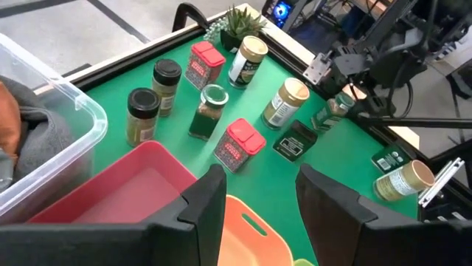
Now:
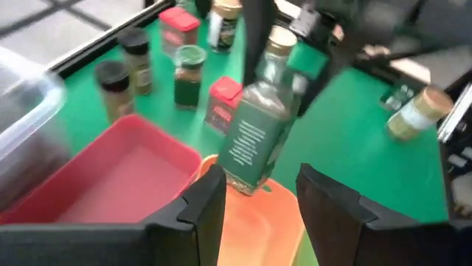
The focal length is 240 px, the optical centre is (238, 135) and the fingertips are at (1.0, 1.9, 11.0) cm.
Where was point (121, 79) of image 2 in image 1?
[151, 109]
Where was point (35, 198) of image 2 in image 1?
[54, 208]
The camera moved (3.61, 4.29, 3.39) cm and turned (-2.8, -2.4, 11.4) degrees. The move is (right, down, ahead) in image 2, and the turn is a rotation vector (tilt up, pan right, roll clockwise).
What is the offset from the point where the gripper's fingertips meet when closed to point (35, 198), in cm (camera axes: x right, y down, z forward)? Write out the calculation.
Same point in image 1: (54, 208)
Lens distortion: small
Corrected for the turn = (54, 208) rotated by (2.8, 2.4, -11.4) degrees = (88, 226)
Disparity in x = 88 - 35 = 53 px
Pixels from centre = 88 - 238 = -150 px
Depth = (focal length × move right - pixels from centre × move ahead) / disparity = (240 × 3.61 - (-150) × 3.39) / 53 = (866.4 - (-508.5)) / 53 = 1374.9 / 53 = 25.9 cm
Right of the camera ≈ -22.2 cm
Down from the camera ≈ 6.9 cm
From the fingertips = (right, down, depth) - fingertips = (-22.2, 6.9, 25.9) - (1.0, 1.9, 11.0) = (-23.2, 5.0, 14.9) cm
Between the fingers? no
